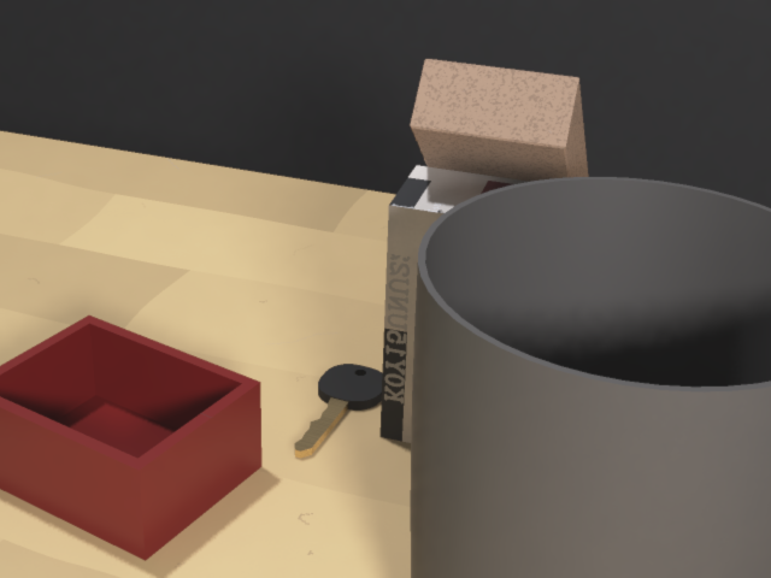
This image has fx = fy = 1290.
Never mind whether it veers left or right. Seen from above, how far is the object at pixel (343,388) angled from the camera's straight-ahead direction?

around 21 degrees

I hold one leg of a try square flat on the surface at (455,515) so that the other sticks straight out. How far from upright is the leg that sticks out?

around 89 degrees

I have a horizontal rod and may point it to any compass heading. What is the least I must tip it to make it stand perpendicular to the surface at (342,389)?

around 90 degrees

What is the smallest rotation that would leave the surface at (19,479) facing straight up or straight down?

around 90 degrees

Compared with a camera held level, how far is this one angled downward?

around 28 degrees

